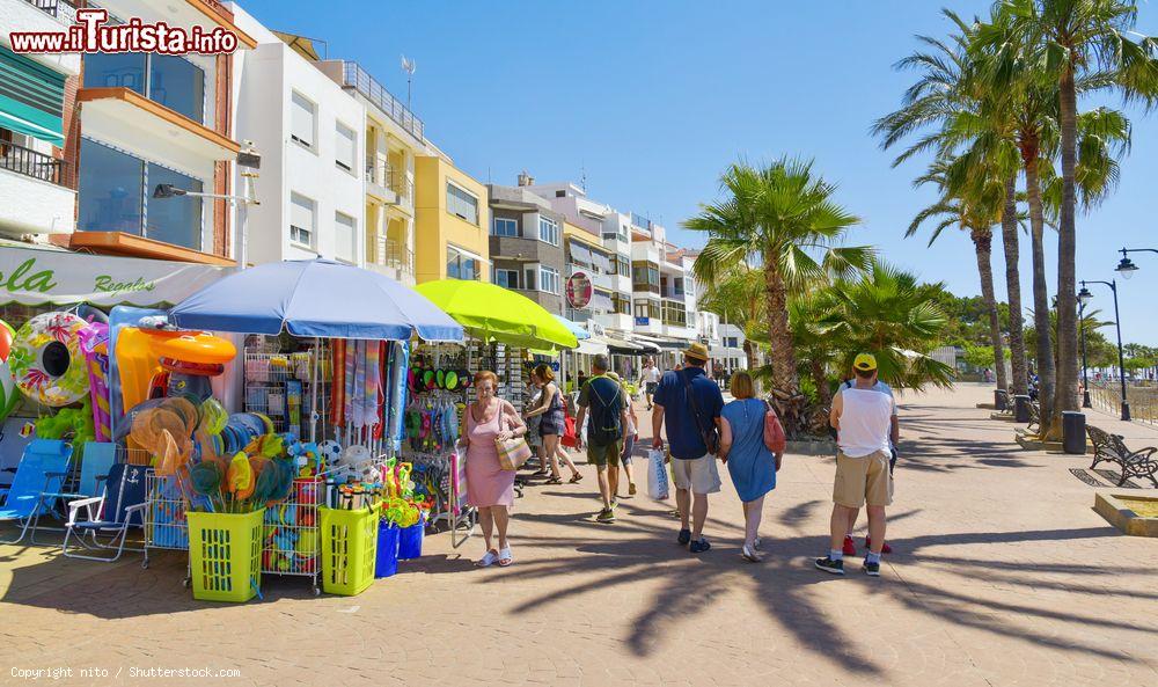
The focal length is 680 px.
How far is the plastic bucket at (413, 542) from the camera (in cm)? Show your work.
Edges: (412, 524), (410, 559)
Actual span ≈ 31.3 cm
Apparent span = sqrt((412 - 410)^2 + (559 - 524)^2) = 35 px
Depth = focal length * actual span / apparent span = 680 * 31.3 / 35 = 608.1 cm
